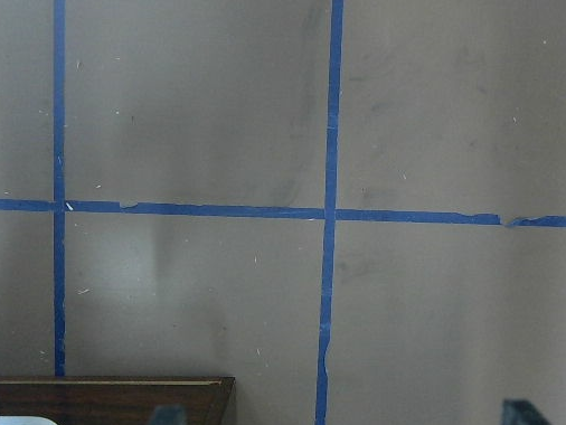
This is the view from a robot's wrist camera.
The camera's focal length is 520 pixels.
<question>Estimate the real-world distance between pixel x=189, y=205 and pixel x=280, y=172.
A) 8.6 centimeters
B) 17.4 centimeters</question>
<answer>A</answer>
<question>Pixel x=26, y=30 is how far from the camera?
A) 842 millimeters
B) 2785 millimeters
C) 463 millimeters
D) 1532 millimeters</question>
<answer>C</answer>
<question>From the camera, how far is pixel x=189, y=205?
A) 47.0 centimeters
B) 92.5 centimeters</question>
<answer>A</answer>
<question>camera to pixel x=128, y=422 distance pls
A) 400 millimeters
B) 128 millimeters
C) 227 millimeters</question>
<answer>A</answer>
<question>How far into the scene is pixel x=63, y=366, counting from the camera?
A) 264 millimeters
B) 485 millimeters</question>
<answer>B</answer>
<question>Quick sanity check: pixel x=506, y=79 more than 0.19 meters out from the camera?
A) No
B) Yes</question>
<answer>B</answer>
